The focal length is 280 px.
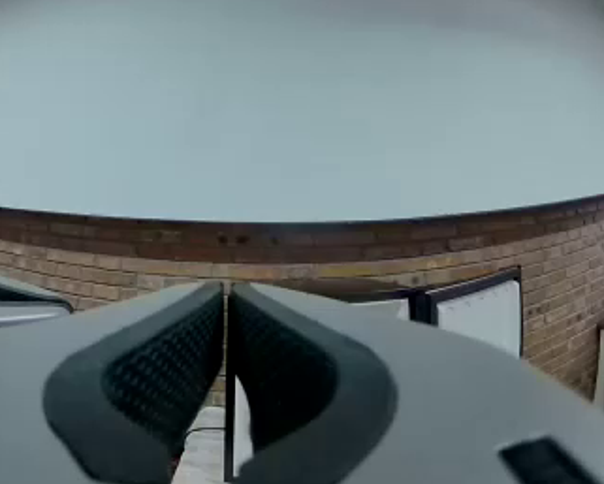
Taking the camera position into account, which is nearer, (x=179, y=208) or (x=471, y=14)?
(x=179, y=208)

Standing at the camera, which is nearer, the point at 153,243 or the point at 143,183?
the point at 143,183

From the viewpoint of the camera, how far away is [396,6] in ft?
3.415

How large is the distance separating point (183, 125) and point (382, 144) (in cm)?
71.8

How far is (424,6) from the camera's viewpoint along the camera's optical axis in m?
1.068

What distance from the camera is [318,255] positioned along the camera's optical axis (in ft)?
3.523

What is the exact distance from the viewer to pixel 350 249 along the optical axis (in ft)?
3.581

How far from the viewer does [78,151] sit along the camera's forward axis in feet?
2.652

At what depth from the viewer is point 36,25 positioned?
28.85 inches

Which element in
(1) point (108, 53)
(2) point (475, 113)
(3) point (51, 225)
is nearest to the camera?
(1) point (108, 53)

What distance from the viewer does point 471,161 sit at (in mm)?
1048

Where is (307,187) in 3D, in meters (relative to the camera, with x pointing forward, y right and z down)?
(0.936, 0.022, -0.174)

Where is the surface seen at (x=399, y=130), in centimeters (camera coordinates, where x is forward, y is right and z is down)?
(100.1, 37.3, -38.1)

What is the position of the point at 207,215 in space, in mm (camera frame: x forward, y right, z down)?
(884, -297, -75)

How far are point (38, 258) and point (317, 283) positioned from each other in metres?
1.129

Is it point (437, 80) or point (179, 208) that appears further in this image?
point (437, 80)

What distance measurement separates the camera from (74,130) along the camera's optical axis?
0.802 m

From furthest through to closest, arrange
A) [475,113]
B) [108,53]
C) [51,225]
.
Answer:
[475,113] → [51,225] → [108,53]

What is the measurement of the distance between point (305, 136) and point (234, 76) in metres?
0.358

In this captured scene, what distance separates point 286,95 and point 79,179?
838 millimetres

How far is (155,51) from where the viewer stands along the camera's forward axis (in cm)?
85.3

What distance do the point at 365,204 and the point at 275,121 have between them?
41.6 cm

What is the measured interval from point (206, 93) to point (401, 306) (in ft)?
2.956
